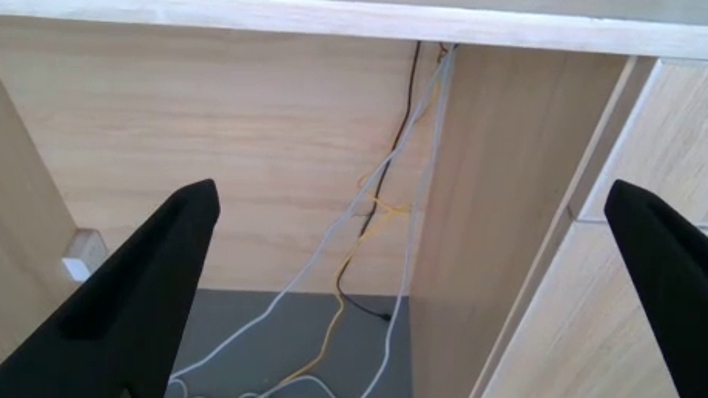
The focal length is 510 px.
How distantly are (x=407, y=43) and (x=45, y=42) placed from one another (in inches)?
22.98

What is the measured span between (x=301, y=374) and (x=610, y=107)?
971 mm

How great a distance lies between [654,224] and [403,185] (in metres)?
0.89

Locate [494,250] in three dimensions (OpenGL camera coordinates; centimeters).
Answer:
(15.7, -5.9, -55.8)

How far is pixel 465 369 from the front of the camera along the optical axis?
2.184ft

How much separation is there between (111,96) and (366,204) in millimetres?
508

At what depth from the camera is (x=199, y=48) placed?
0.85m

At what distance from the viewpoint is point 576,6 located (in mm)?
261

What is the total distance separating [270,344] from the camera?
1.18m

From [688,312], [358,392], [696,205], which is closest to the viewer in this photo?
[688,312]

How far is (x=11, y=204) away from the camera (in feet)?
3.06

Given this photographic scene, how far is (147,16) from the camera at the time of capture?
0.891 feet

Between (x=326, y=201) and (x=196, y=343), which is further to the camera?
(x=196, y=343)

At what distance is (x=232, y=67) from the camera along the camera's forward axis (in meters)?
0.86

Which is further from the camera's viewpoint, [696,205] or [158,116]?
[158,116]

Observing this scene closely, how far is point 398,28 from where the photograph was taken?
266 millimetres

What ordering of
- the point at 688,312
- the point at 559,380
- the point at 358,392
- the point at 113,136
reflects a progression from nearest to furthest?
the point at 688,312
the point at 559,380
the point at 113,136
the point at 358,392

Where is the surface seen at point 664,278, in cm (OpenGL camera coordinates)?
(6.5, -1.7, -10.3)

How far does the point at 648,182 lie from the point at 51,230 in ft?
3.52

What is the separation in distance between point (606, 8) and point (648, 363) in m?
0.43

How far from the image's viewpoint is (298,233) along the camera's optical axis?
1.14 m

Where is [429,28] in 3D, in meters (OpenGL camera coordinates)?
(0.040, 0.088, -0.265)

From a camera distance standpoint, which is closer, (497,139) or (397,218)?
(497,139)
